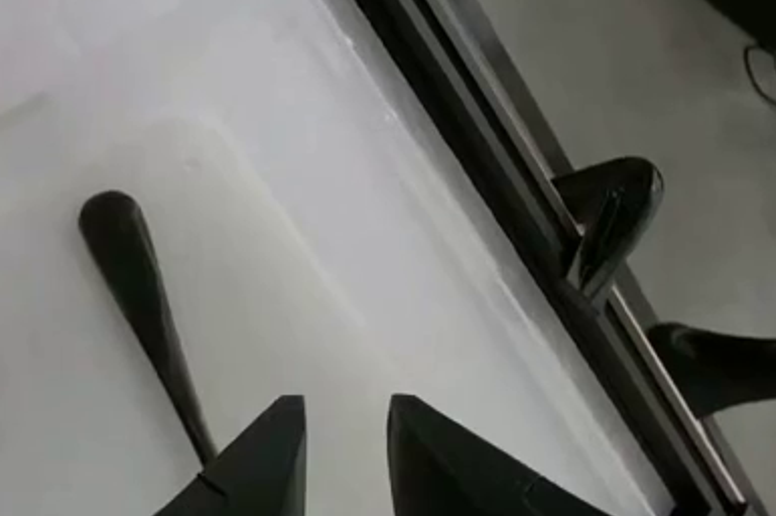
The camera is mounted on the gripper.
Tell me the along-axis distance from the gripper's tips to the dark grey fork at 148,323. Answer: ~9.8 centimetres
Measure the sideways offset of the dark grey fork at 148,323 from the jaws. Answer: left: 5.9 centimetres
